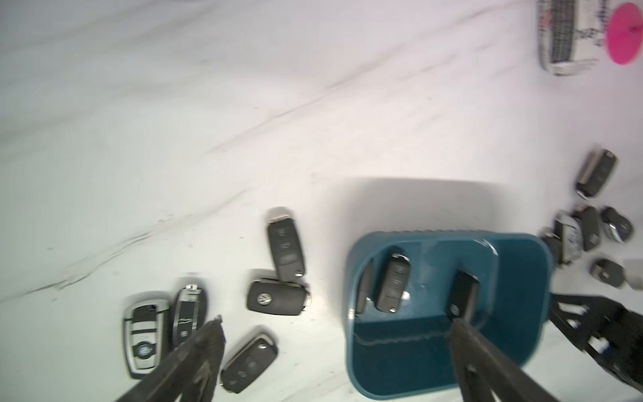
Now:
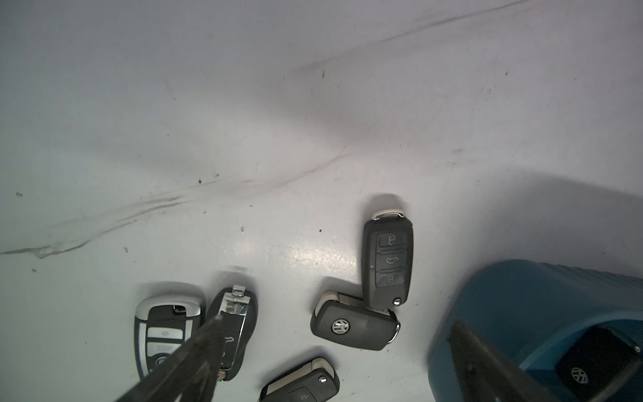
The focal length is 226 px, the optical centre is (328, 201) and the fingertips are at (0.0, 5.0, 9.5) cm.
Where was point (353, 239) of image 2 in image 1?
[263, 239]
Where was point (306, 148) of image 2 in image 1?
[221, 190]
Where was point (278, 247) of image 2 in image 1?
[215, 253]
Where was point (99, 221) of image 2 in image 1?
[98, 257]
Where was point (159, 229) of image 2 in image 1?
[137, 256]
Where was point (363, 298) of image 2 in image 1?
[279, 278]
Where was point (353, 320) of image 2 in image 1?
[272, 292]
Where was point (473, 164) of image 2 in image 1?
[326, 180]
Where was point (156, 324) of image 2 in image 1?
[137, 320]
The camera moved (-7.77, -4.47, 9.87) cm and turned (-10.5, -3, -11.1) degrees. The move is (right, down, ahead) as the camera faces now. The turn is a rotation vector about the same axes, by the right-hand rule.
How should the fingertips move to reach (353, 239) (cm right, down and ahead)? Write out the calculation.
In image 1: (263, 239)
Lens distortion: small
Corrected for the turn = (263, 239) rotated by (10.5, 3, 11.1) degrees = (274, 185)
Disparity in x = 274 − 353 = -79 px
Pixels from centre = 274 − 328 = -54 px
Depth = (focal length × move right − pixels from centre × move ahead) / disparity = (226 × (-7.77) − (-54) × 9.87) / (-79) = (-1756.02 − (-532.98)) / (-79) = -1223.04 / (-79) = 15.5 cm
Right of the camera = (x − centre x) × depth / focal length = (353 − 328) × 15.5 / 226 = 1.7 cm
Down from the camera = (y − centre y) × depth / focal length = (239 − 201) × 15.5 / 226 = 2.6 cm
Offset = (right, down, depth) − fingertips = (1.7, 2.6, 15.5) − (0.0, 5.0, 9.5) = (1.7, -2.4, 6.0) cm
Between the fingers? no
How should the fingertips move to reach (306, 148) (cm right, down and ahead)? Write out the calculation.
In image 1: (221, 190)
Lens distortion: small
Corrected for the turn = (221, 190) rotated by (10.5, 3, 11.1) degrees = (240, 129)
Disparity in x = 240 − 306 = -66 px
Pixels from centre = 240 − 328 = -88 px
Depth = (focal length × move right − pixels from centre × move ahead) / disparity = (226 × (-7.77) − (-88) × 9.87) / (-66) = (-1756.02 − (-868.56)) / (-66) = -887.46 / (-66) = 13.4 cm
Right of the camera ≈ -1.3 cm
Down from the camera ≈ -2.9 cm
Offset = (right, down, depth) − fingertips = (-1.3, -2.9, 13.4) − (0.0, 5.0, 9.5) = (-1.3, -7.9, 3.9) cm
Between the fingers? no
